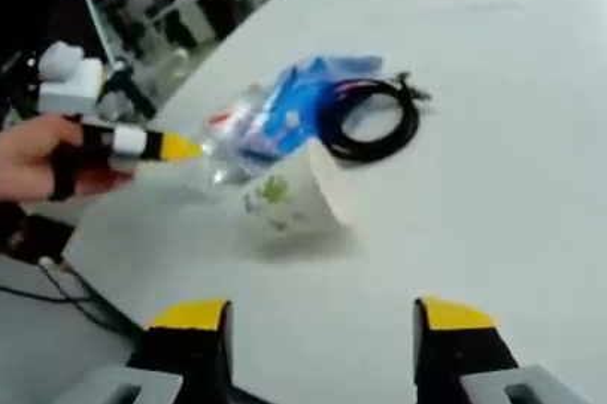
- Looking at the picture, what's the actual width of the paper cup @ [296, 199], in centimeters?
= 6.1
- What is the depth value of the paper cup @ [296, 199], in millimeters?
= 226
